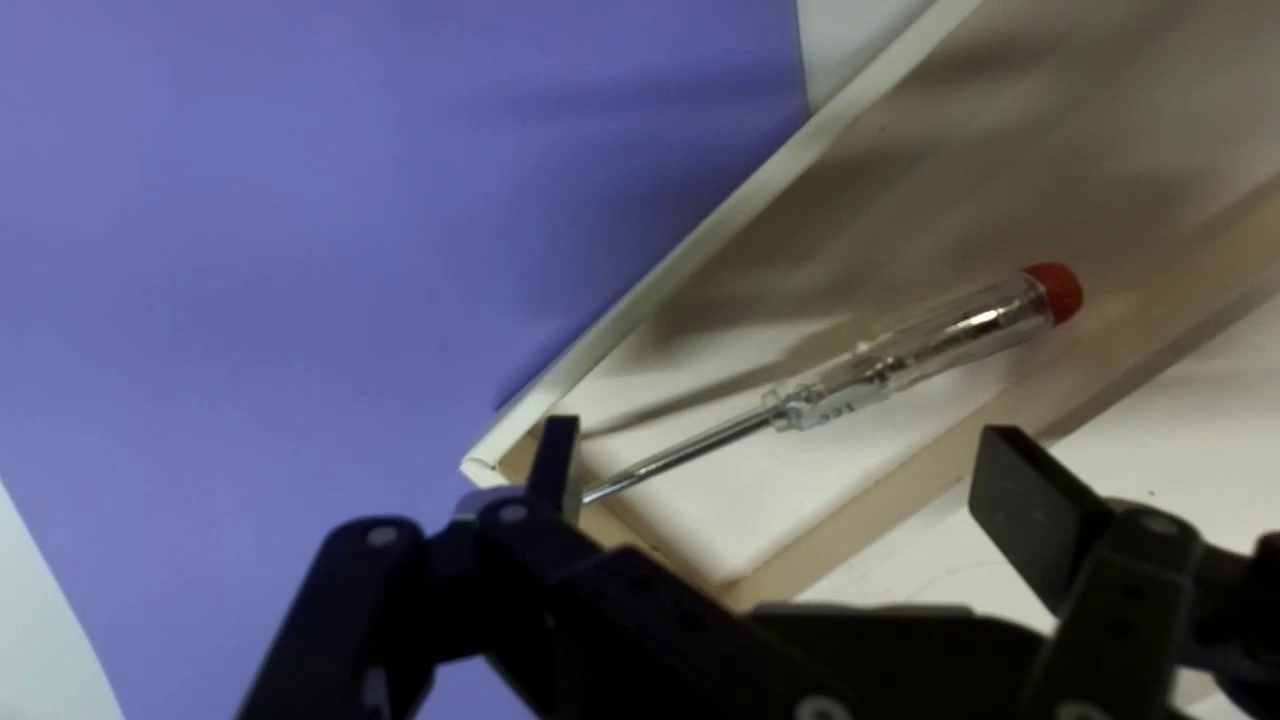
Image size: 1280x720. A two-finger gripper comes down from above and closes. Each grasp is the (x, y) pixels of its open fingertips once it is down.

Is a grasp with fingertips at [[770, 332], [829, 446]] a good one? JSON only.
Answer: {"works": true}

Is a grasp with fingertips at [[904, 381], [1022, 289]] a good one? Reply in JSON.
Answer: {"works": false, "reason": "too_narrow"}

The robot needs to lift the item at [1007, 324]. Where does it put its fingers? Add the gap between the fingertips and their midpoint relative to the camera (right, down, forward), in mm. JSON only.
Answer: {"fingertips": [[773, 339], [831, 441]], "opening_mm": 33, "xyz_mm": [41, 7, 193]}

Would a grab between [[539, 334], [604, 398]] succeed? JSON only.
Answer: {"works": true}

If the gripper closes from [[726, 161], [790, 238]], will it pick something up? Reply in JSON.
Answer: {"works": false, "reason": "off_balance"}

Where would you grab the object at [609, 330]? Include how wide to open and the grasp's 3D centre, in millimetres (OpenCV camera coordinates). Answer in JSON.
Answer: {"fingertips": [[526, 311], [642, 394]], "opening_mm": 38, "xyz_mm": [-16, -3, 194]}

